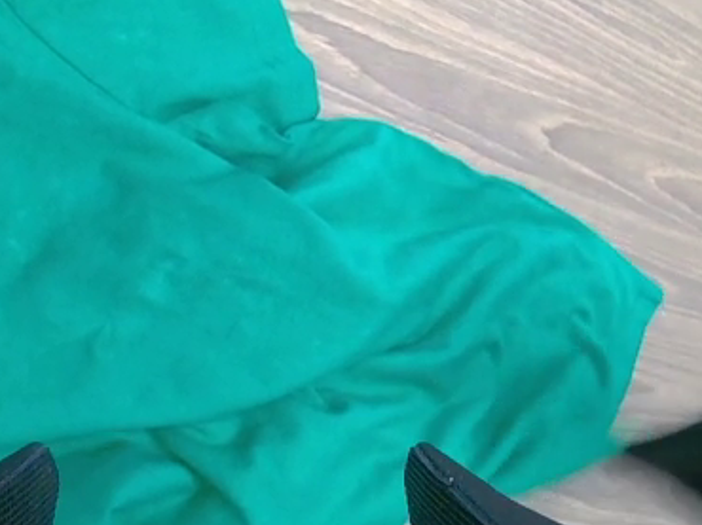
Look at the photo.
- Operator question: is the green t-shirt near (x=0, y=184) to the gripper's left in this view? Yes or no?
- yes
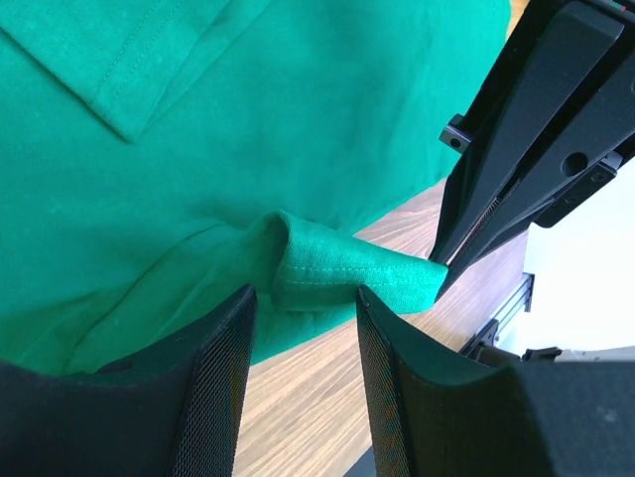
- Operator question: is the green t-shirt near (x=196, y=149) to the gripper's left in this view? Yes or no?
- yes
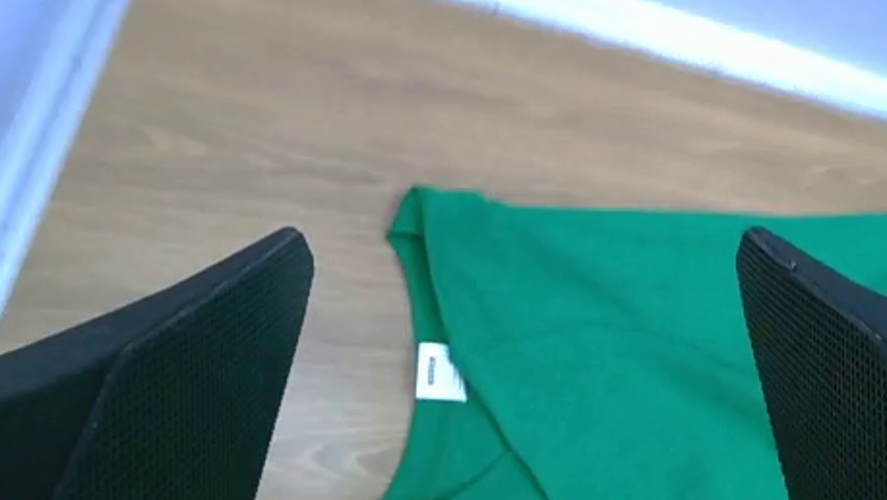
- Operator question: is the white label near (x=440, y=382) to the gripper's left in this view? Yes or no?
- yes
